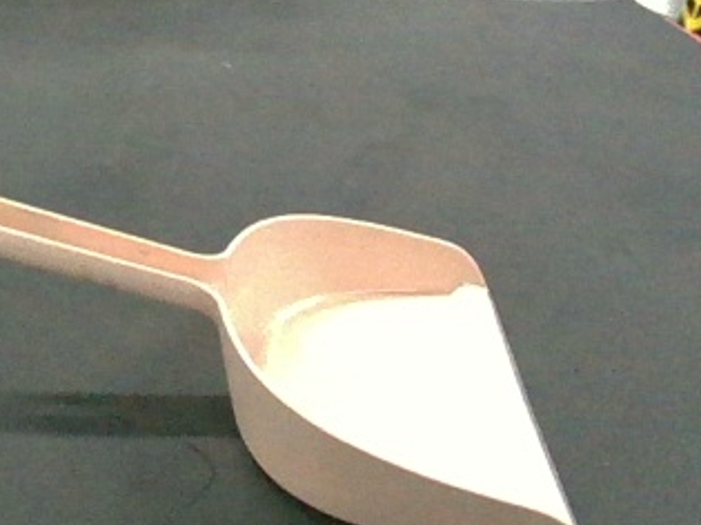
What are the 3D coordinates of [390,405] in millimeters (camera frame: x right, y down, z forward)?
(20, 74, 461)

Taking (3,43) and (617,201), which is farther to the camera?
(3,43)

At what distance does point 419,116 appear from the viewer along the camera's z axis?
0.91 meters

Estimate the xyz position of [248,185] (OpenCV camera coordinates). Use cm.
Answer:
(-8.3, -6.1, 72.1)

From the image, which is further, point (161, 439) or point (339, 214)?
point (339, 214)

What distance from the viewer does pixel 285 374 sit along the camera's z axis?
1.553 ft

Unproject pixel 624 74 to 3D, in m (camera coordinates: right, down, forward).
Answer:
(0.321, -0.222, 1.114)

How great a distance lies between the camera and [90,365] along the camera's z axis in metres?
0.47

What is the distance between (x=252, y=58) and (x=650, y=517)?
76.7 cm

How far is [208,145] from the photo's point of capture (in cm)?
78.9

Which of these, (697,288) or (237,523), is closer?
(237,523)

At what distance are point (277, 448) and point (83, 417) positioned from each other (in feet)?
0.37

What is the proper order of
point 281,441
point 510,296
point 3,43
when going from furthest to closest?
point 3,43 → point 510,296 → point 281,441

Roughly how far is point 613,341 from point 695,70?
2.354 feet

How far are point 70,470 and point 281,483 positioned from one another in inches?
3.89

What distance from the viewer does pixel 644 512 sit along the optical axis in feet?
1.37

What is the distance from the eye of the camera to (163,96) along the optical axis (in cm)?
89.7

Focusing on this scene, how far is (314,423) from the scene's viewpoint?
1.166 feet

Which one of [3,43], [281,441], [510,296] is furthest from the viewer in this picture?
[3,43]

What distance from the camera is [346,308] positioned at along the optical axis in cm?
54.2

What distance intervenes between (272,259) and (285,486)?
0.15 meters

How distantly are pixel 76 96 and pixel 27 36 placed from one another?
23.4 centimetres

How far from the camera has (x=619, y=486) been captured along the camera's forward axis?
43.2cm
